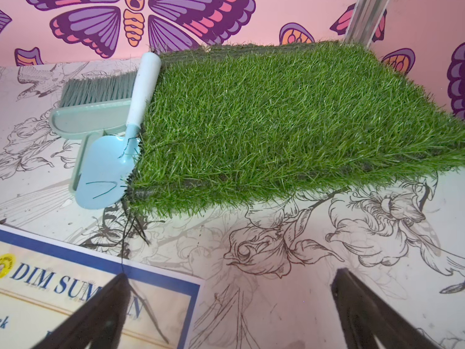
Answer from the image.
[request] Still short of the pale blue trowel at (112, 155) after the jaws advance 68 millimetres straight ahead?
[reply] yep
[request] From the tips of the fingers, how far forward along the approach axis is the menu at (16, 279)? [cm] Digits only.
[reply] 4.4
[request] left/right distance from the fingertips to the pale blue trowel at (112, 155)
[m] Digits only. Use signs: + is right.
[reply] -0.129
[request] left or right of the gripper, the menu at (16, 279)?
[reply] left
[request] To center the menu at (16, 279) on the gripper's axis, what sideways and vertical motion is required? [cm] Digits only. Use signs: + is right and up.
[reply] (-16.7, -5.8)
